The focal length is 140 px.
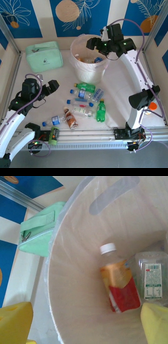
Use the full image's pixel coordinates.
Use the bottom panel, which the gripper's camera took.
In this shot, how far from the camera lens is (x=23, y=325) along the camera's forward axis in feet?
0.27

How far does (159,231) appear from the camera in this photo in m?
0.30

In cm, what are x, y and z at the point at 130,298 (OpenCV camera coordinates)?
(8.6, 7.3, 25.4)

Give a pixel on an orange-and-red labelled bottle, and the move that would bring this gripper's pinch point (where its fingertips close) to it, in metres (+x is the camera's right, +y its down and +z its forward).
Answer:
(119,281), offset (0.063, 0.006, 0.161)

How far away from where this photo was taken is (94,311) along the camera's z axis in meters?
0.24

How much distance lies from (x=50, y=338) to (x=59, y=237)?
1.789 feet

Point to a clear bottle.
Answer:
(152,277)

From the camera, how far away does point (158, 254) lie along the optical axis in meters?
0.26

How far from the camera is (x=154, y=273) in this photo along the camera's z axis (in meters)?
0.25

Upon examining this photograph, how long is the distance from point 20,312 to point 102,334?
0.17m

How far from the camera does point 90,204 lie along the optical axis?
215 mm

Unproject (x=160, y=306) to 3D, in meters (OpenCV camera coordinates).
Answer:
(0.047, 0.029, 0.084)

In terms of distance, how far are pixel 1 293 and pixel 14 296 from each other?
0.07m

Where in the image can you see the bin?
[75,267]

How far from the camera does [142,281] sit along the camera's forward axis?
0.26m

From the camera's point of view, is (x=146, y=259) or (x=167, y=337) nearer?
(x=167, y=337)

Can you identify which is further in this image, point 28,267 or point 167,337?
point 28,267

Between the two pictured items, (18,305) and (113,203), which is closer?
(18,305)

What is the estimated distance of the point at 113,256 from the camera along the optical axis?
28.9cm

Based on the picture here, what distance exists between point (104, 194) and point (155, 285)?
7.13 inches
